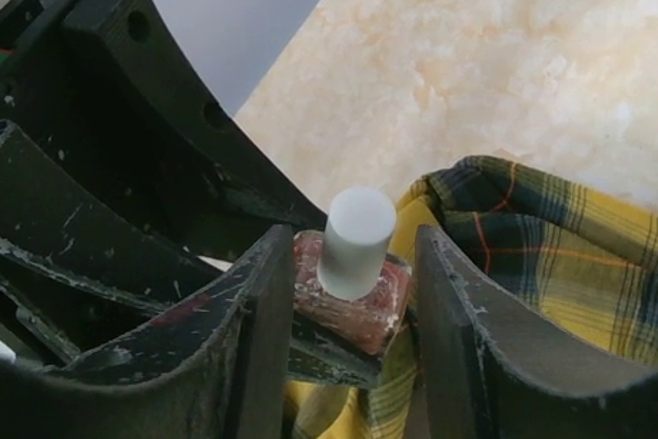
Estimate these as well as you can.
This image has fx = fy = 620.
### I'd like to know the distance between the nail polish bottle at pixel (352,279) and the white cap at pixel (361,222). (in mm)
22 mm

### Tell me the width of the white cap in the real world. (in mm)
15 mm

